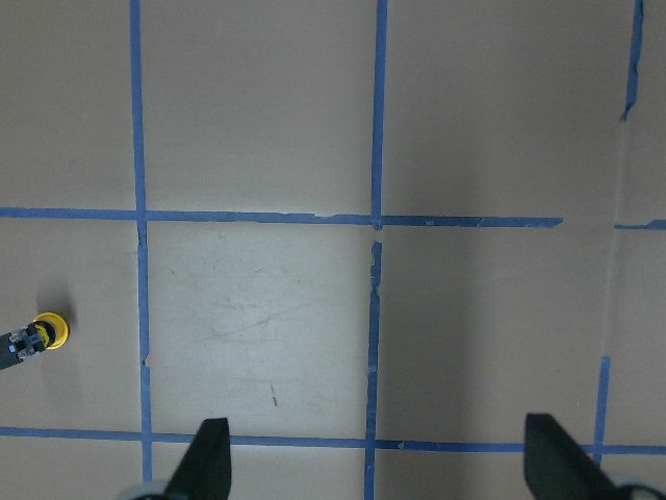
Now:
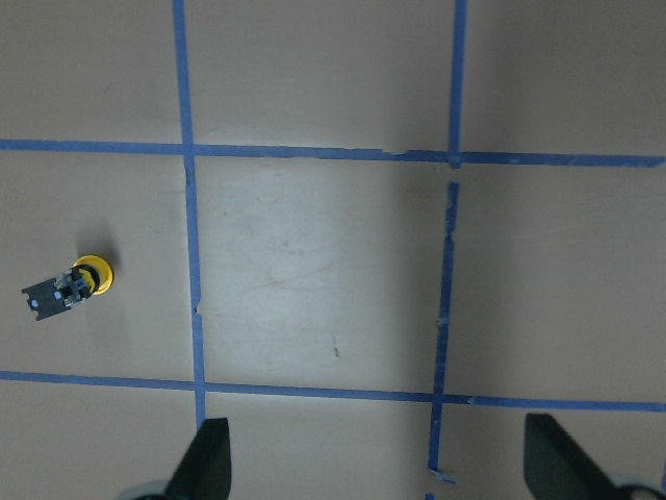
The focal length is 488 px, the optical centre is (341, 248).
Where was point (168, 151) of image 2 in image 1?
[123, 217]
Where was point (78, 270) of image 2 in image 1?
[34, 325]
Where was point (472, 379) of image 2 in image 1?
[403, 425]
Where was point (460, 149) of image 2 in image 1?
[382, 213]
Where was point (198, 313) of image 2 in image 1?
[146, 365]
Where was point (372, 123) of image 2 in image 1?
[302, 192]
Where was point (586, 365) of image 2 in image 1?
[506, 409]
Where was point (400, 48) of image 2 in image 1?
[324, 130]
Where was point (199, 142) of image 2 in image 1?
[151, 208]
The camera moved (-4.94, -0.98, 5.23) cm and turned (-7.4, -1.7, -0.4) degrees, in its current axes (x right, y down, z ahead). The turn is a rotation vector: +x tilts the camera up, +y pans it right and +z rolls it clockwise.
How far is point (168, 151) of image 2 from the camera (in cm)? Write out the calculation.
Match in image 1: (123, 217)
Lens distortion: small
Without the rotation = (123, 217) rotated by (7.4, 1.7, 0.4) degrees = (137, 152)
Disparity in x = 137 - 168 = -31 px
Pixels from centre = 137 - 341 = -204 px
Depth = (focal length × move right - pixels from centre × move ahead) / disparity = (488 × (-4.94) - (-204) × 5.23) / (-31) = (-2410.72 - (-1066.92)) / (-31) = -1343.8 / (-31) = 43.3 cm
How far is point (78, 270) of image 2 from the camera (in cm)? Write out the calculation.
Match in image 1: (34, 325)
Lens distortion: small
Without the rotation = (34, 325) rotated by (7.4, 1.7, 0.4) degrees = (57, 259)
Disparity in x = 57 - 78 = -21 px
Pixels from centre = 57 - 341 = -284 px
Depth = (focal length × move right - pixels from centre × move ahead) / disparity = (488 × (-4.94) - (-284) × 5.23) / (-21) = (-2410.72 - (-1485.32)) / (-21) = -925.4 / (-21) = 44.1 cm
